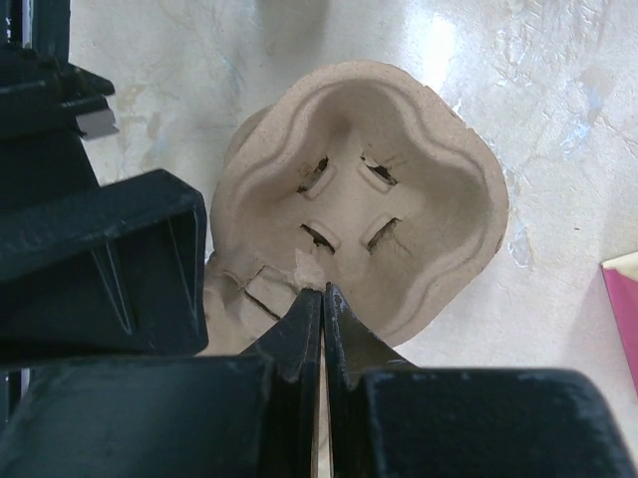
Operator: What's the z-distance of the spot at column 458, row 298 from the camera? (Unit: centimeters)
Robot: Approx. 27.1 cm.
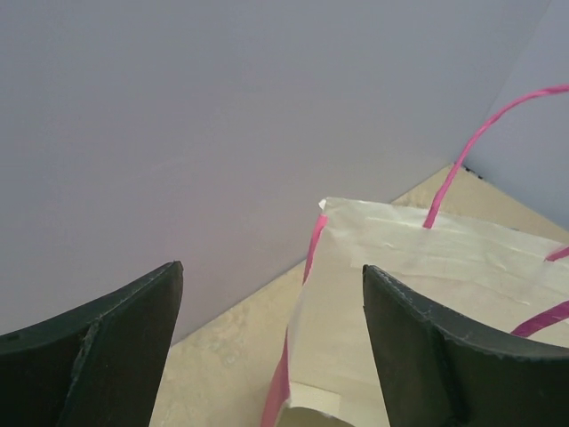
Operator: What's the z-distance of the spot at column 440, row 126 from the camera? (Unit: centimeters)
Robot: Approx. 56.0 cm.
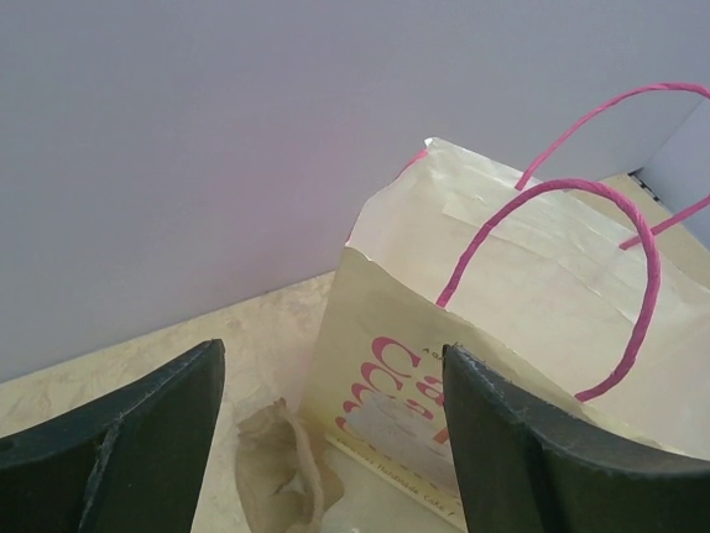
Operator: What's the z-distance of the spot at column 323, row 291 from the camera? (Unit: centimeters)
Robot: Approx. 54.8 cm.
